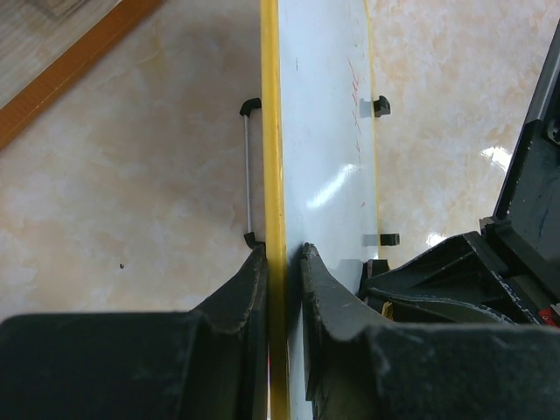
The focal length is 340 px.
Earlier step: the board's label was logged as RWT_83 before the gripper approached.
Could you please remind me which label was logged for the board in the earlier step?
The label logged for the board was RWT_83.
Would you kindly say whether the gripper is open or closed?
The gripper appears to be closed around the edge of the board.
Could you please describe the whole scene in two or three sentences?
A glossy white board with a yellow edge stands out in the middle of the view, with thin red marks on its face and small black fittings near its sides. Black gripper parts reach in from the bottom and right. Behind them is a beige, marbled surface, with a brown wooden edge in the upper left corner.
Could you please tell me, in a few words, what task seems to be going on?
Gripping or handling a board.
Which is at less depth: the point at (x=130, y=174) or pixel (x=318, y=259)?
pixel (x=318, y=259)
